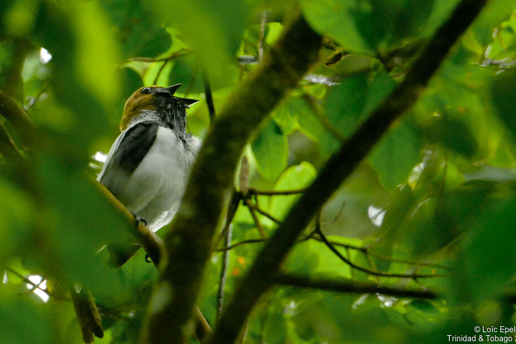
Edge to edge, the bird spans 3.2 in.
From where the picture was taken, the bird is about 28.5 in away.
